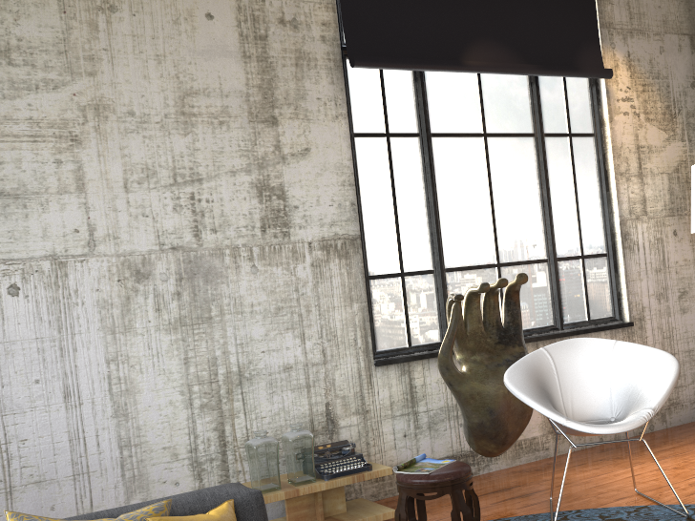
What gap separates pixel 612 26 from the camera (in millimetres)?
7267

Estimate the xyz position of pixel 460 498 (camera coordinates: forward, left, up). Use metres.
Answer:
(4.43, -0.60, -1.27)

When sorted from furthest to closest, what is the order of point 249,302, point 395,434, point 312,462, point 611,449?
point 611,449 → point 395,434 → point 249,302 → point 312,462

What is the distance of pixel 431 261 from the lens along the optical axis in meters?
6.37

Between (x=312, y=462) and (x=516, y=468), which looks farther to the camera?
(x=516, y=468)

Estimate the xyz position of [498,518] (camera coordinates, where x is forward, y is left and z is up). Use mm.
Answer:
(5097, -929, -1587)

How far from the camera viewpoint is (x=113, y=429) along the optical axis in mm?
5145

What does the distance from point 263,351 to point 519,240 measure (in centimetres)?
239

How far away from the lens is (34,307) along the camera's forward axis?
501cm

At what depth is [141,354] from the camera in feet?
17.3

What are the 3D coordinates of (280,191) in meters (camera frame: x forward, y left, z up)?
(5.76, 0.45, 0.46)

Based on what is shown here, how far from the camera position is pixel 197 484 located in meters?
5.34

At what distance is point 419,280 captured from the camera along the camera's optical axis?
20.7 feet

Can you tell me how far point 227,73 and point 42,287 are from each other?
1807 mm

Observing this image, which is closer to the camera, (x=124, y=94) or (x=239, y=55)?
(x=124, y=94)

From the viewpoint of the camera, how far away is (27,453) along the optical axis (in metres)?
4.92

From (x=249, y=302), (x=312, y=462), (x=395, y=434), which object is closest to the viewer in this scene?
(x=312, y=462)

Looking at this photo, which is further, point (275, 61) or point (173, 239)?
point (275, 61)

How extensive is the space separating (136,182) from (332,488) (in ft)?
7.30

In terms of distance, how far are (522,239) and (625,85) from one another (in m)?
1.75

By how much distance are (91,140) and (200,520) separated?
3135 mm

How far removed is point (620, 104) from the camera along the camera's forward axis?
23.8ft

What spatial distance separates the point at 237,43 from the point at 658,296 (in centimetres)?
418
